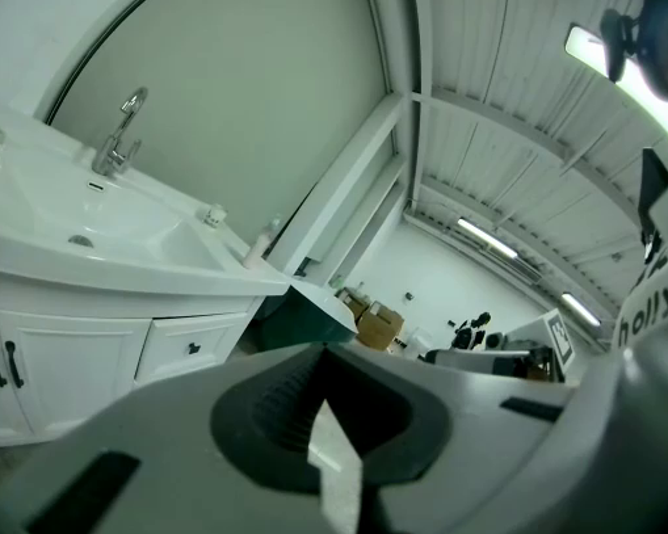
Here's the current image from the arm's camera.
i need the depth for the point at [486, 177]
I'd estimate 2185 millimetres.

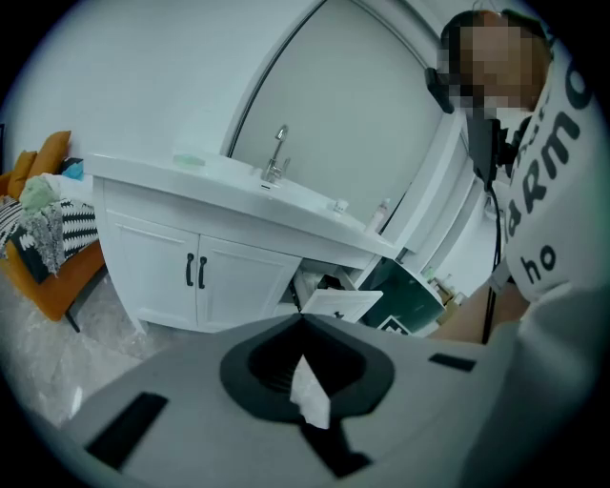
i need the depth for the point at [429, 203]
I'd estimate 1197 millimetres.

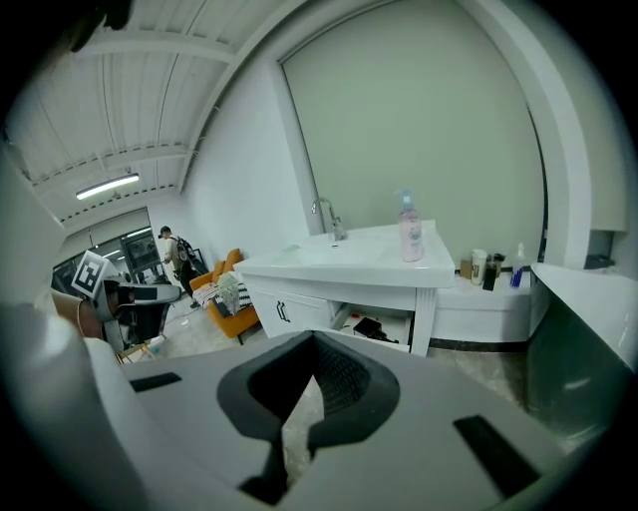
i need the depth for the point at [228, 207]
I'd estimate 1666 millimetres.

